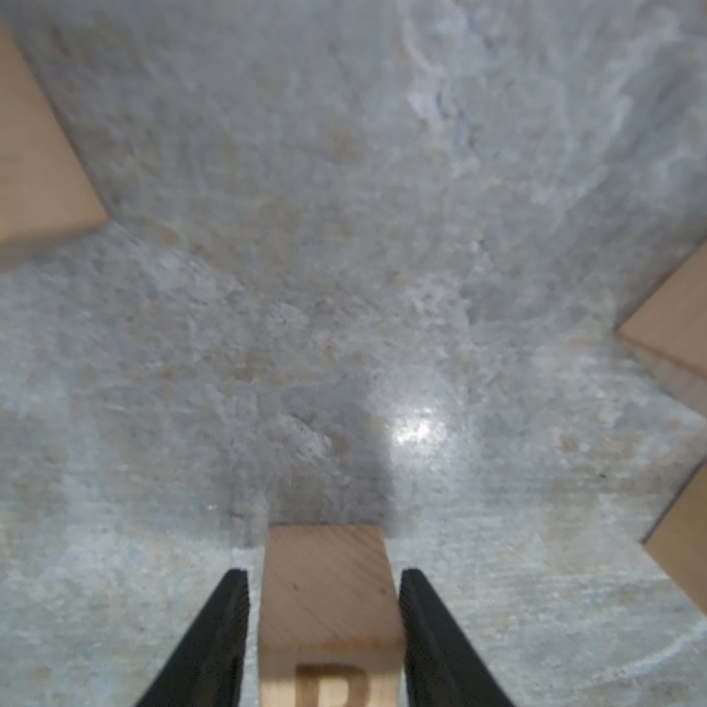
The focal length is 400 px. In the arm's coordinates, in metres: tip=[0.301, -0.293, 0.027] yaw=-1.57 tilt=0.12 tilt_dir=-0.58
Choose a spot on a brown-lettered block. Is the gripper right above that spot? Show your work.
Brown-lettered block: at (331, 629)
Going straight down, the gripper lands at: (326, 583)
Error right in the image ≈ 0.000 m
Error up in the image ≈ 0.007 m, ignoring height (the point only appears below the landing spot because of the viewpoint)
Image right, in the arm's axes = (cos(yaw), sin(yaw)) = (cos(-1.57), sin(-1.57)) = (0.001, -1.000)
Image up, in the arm's axes = (-sin(yaw), cos(yaw)) = (1.000, 0.001)
Move = error right × image right + error up × image up = 0.000 × (0.001, -1.000) + 0.007 × (1.000, 0.001) = (0.007, 0.000) m
Target = tip + move = (0.301, -0.293) + (0.007, 0.000) = (0.308, -0.293) m
Length of the move = √(0.007² + 0.000²) = 0.007 m
Lined up (within 0.02 m)? 0.007 < 0.02, so yes
